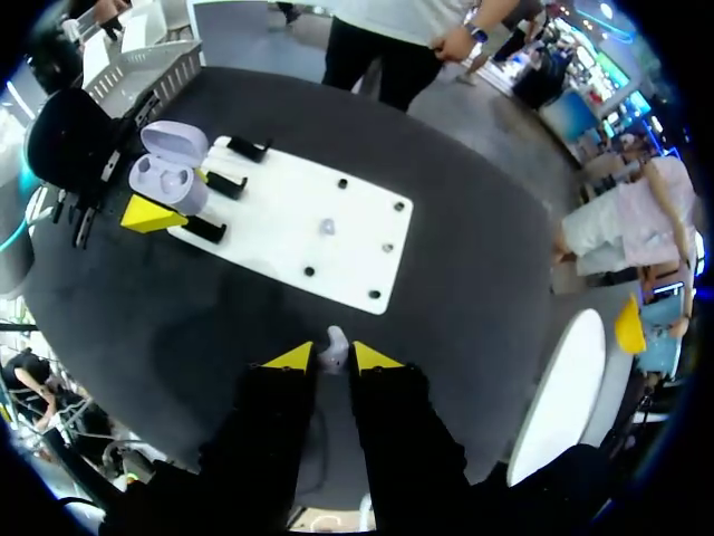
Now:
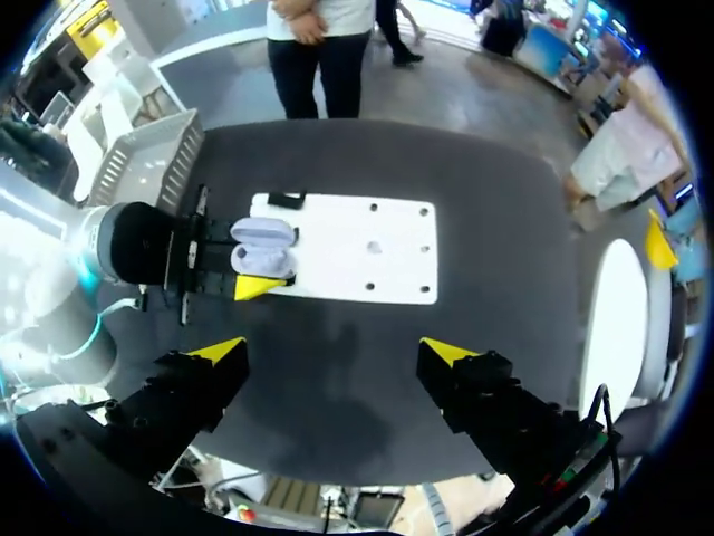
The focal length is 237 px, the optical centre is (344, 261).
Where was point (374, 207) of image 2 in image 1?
[343, 183]
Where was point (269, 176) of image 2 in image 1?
[246, 124]
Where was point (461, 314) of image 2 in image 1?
[409, 335]
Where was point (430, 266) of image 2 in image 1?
[388, 269]
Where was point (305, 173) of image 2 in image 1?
[282, 129]
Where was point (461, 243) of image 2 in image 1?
[431, 256]
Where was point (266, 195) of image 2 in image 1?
[229, 139]
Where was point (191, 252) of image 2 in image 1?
[110, 163]
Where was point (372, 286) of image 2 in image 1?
[311, 272]
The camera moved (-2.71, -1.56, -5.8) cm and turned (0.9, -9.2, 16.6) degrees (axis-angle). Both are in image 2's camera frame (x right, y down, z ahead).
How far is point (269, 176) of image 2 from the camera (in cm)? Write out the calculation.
Match in image 1: (246, 124)
Lens distortion: too large to triangulate
Depth ~ 38.0 cm
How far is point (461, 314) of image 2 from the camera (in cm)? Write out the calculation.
Match in image 1: (409, 335)
Lens distortion: too large to triangulate
Depth ~ 32.0 cm
